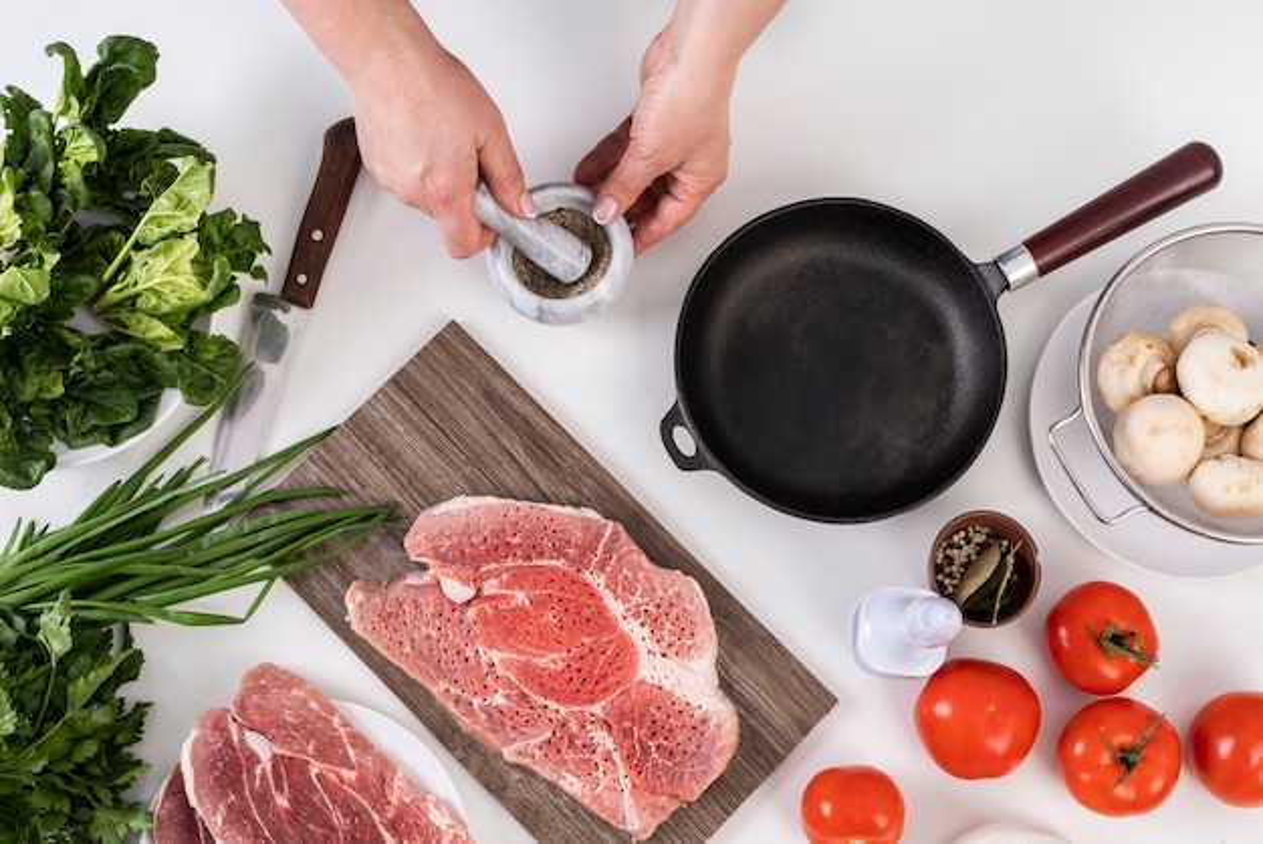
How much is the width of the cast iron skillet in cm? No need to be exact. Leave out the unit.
21
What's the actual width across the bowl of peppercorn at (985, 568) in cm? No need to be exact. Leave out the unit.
7
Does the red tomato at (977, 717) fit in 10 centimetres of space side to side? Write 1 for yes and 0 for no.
1
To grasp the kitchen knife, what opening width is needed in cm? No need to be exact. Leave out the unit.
4
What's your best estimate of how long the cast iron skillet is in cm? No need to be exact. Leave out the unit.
40
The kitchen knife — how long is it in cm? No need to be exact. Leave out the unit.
27
